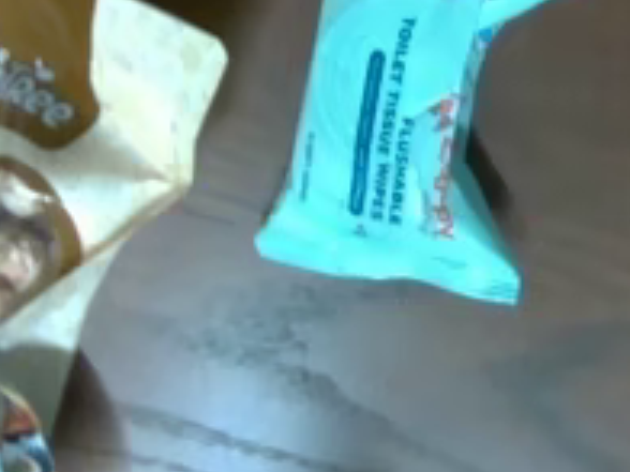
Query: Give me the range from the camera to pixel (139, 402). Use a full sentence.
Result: The z-distance from the camera to pixel (139, 402) is 36.9 cm.
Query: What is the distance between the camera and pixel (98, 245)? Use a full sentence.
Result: The z-distance from the camera to pixel (98, 245) is 32.7 cm.
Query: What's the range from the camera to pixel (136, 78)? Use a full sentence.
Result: Measured from the camera, pixel (136, 78) is 30.1 cm away.
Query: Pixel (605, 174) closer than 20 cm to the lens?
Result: No
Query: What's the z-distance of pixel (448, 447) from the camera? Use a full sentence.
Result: The distance between the lens and pixel (448, 447) is 36.5 cm.
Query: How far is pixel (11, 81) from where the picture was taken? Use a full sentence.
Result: Pixel (11, 81) sits 33.7 cm from the camera.
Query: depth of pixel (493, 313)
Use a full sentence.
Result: Along the camera's viewing axis, pixel (493, 313) is 35.6 cm out.
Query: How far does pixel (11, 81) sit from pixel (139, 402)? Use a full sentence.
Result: Measured point to point, pixel (139, 402) and pixel (11, 81) are 11.7 cm apart.
